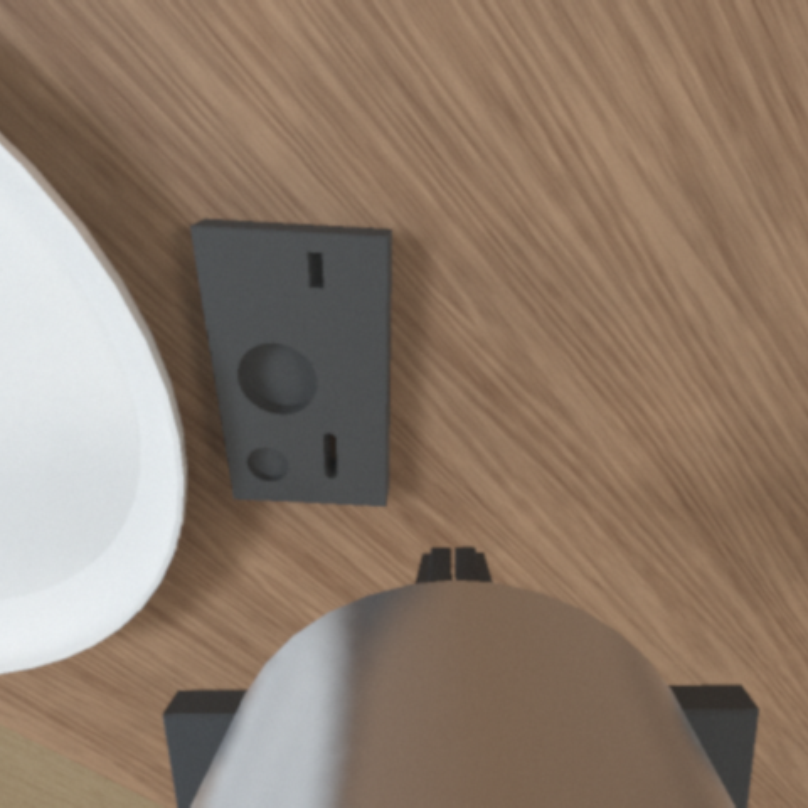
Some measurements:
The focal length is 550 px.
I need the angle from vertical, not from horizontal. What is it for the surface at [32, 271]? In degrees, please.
90
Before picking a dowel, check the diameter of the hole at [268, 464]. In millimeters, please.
15
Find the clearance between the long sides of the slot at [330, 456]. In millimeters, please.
5
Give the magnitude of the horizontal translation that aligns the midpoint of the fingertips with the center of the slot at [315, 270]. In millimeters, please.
75
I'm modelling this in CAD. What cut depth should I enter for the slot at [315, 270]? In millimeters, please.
5
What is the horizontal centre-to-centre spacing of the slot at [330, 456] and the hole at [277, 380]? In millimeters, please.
32
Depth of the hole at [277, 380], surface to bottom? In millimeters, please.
7
